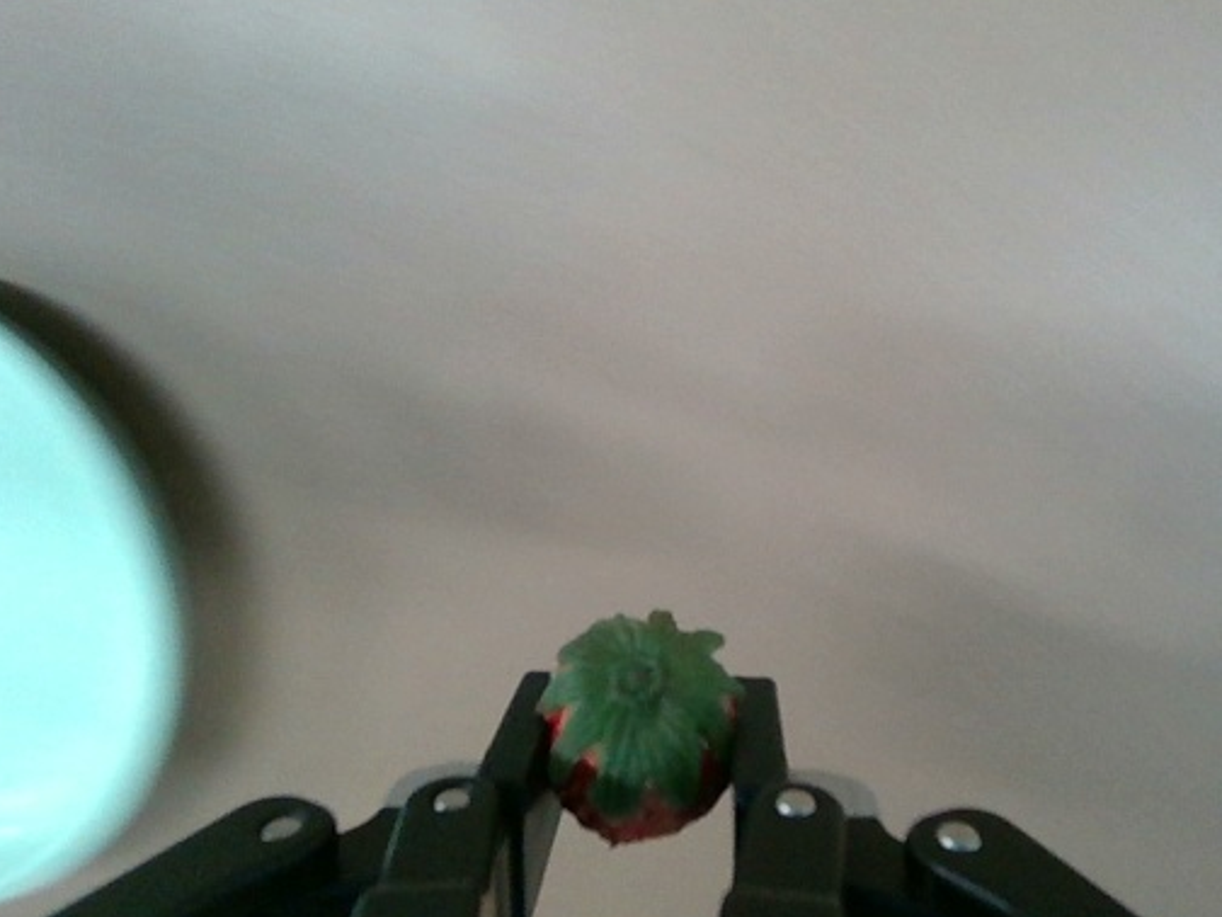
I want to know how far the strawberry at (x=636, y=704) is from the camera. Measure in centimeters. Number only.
13.2
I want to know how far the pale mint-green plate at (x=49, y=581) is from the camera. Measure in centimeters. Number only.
28.0
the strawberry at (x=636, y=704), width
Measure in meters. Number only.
0.027
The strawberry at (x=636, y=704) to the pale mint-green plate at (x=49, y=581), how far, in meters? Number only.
0.240
